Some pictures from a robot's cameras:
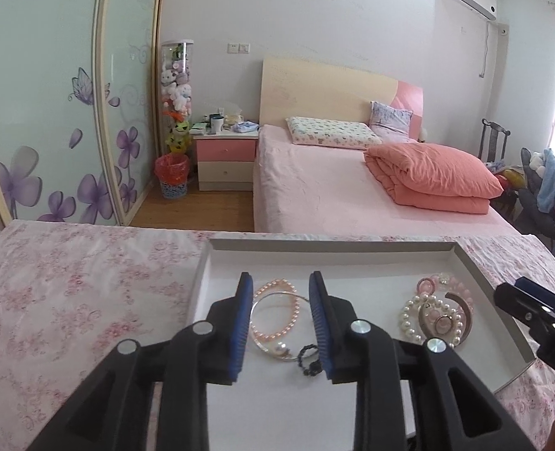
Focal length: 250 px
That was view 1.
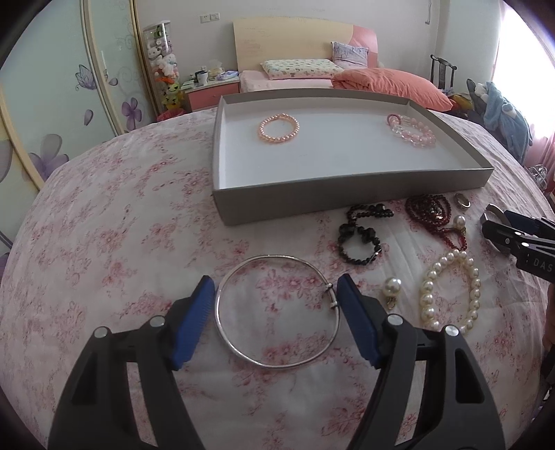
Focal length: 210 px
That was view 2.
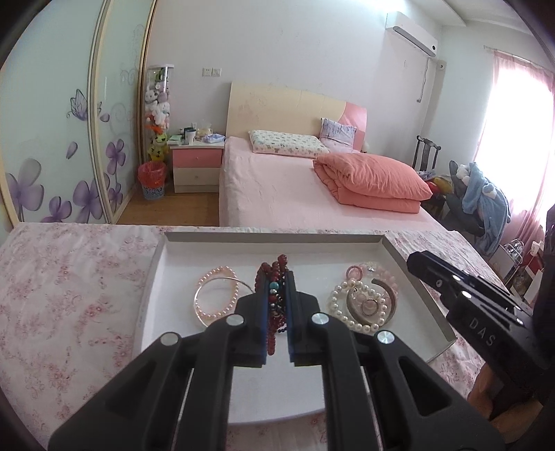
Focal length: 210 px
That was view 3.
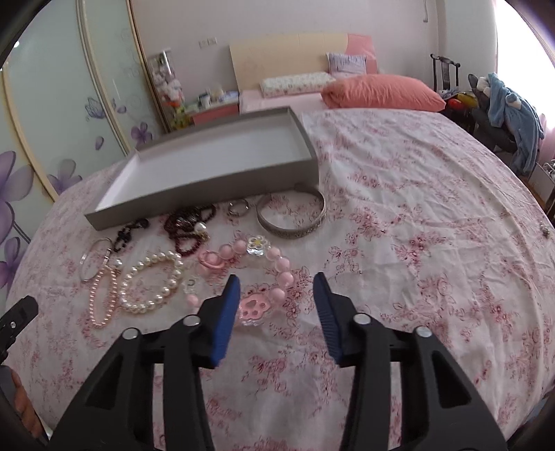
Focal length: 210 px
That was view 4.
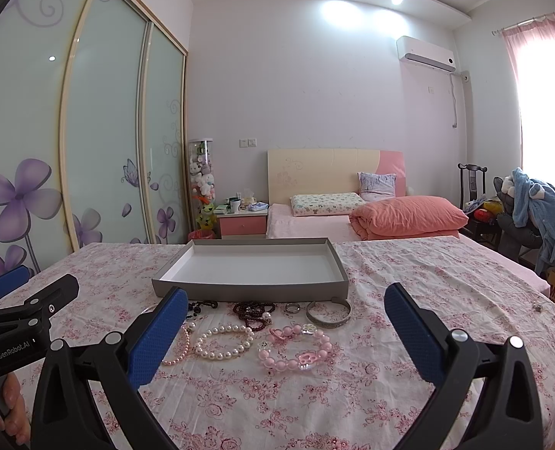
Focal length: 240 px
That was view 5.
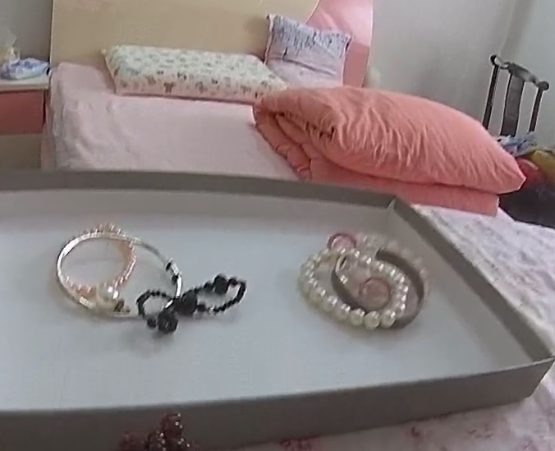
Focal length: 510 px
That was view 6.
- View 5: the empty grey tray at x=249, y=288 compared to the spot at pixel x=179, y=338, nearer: The spot at pixel x=179, y=338
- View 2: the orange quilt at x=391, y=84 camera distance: 853 mm
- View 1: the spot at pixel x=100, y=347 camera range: 166 mm
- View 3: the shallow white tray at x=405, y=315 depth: 223 mm
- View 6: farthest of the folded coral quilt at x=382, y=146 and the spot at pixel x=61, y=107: The spot at pixel x=61, y=107
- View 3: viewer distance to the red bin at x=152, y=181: 1531 mm
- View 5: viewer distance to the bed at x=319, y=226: 1693 mm
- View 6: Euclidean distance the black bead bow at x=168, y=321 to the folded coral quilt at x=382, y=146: 1086 mm
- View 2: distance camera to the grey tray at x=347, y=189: 140 mm
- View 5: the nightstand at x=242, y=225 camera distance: 2157 mm
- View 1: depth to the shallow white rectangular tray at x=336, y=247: 276 mm
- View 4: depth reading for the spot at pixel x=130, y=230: 223 mm
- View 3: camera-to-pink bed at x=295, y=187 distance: 1212 mm
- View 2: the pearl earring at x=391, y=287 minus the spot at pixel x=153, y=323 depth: 45 mm
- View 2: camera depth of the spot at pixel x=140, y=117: 1364 mm
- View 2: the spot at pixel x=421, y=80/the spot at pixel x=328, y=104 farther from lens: The spot at pixel x=421, y=80
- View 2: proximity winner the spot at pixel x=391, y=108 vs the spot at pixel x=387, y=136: The spot at pixel x=387, y=136
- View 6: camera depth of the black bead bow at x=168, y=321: 246 mm
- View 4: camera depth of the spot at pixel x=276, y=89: 1486 mm
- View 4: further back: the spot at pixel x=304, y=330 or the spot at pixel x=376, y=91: The spot at pixel x=376, y=91
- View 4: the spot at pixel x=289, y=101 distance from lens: 1394 mm
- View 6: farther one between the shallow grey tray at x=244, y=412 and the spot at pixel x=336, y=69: The spot at pixel x=336, y=69
